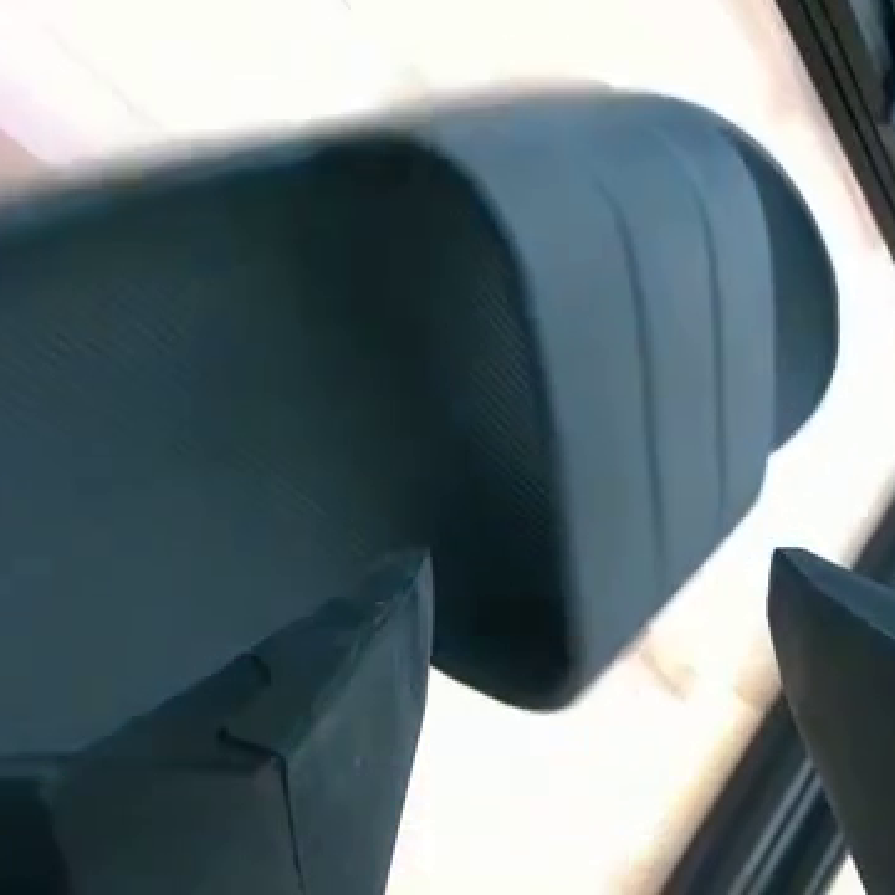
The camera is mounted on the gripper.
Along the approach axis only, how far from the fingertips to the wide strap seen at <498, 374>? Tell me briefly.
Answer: Approx. 3.2 cm.
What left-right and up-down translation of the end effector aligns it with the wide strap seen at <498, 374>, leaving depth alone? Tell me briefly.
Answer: The offset is 1.8 cm left and 2.0 cm up.
